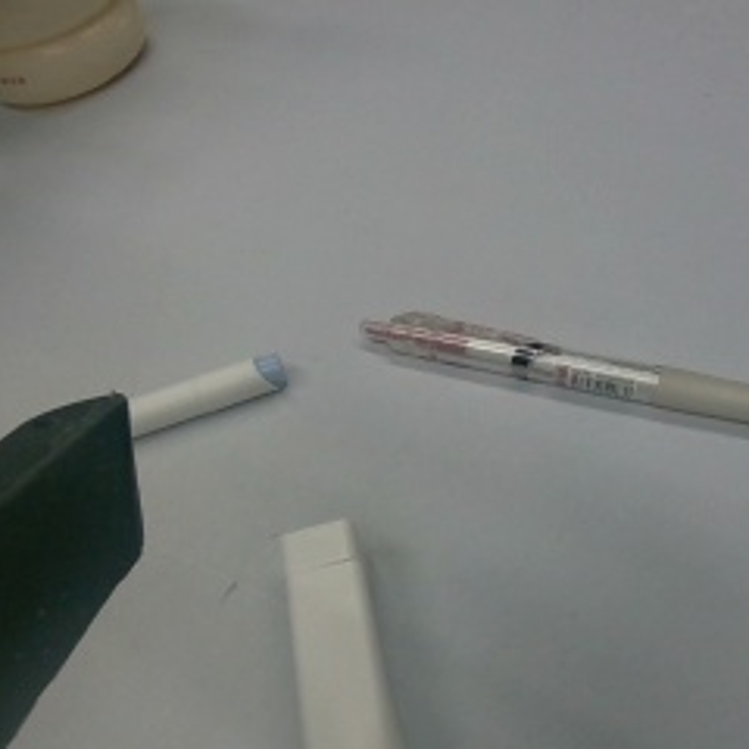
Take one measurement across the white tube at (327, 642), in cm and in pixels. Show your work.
True span ≈ 1.8 cm
Edge pixels: (293, 650), (372, 633)
Apparent span = √((372 - 293)² + (650 - 633)²) = 81 px
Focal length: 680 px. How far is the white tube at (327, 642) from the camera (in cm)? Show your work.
Distance = focal length × true span / apparent span = 680 × 1.8 / 81 = 15.1 cm
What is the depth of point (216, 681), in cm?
17.0
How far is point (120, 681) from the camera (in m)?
0.174
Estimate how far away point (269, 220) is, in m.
0.283
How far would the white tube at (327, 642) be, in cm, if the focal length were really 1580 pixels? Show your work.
Distance = focal length × true span / apparent span = 1580 × 1.8 / 81 = 35.1 cm
